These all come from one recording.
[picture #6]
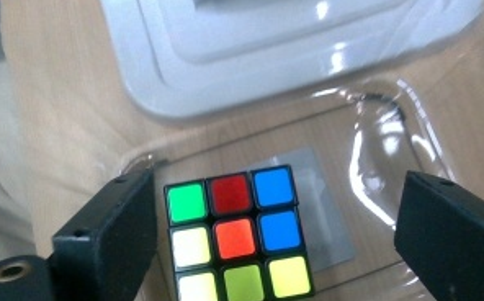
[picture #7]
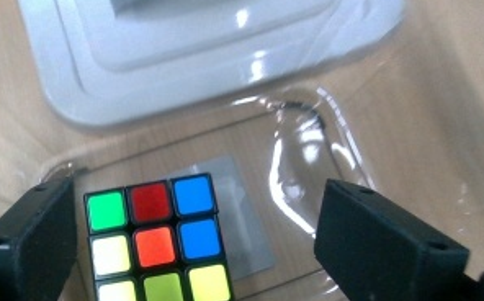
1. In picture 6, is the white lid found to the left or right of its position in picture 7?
right
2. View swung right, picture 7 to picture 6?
no
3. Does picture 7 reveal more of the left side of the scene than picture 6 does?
no
